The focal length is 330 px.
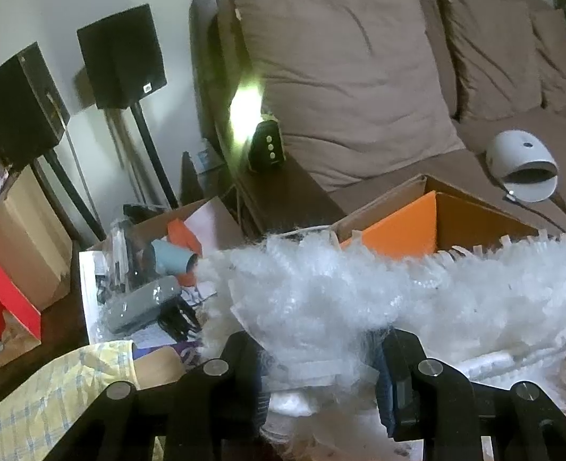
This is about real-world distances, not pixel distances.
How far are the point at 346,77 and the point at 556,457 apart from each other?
75.7 centimetres

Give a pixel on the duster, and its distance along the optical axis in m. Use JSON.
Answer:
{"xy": [378, 295], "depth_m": 0.111}

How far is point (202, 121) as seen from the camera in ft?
3.091

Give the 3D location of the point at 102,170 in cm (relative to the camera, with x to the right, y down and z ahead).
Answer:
(-55.5, -17.7, 88.2)

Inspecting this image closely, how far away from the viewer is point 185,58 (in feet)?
2.712

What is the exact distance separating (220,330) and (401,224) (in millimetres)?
216

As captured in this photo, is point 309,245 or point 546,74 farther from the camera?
point 546,74

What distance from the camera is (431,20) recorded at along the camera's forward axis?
79.4 centimetres

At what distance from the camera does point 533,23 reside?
0.846 m

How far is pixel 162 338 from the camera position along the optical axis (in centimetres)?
50.3

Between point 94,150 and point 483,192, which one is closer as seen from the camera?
point 483,192

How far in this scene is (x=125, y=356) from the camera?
0.898 feet

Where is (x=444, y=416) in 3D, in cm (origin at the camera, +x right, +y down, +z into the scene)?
(3.5, 4.2, 5.9)

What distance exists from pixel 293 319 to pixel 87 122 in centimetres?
96.0

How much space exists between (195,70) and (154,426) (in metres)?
0.967

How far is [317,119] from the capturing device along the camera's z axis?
0.669m

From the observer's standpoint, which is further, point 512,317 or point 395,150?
point 395,150

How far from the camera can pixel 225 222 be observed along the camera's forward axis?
2.186 ft
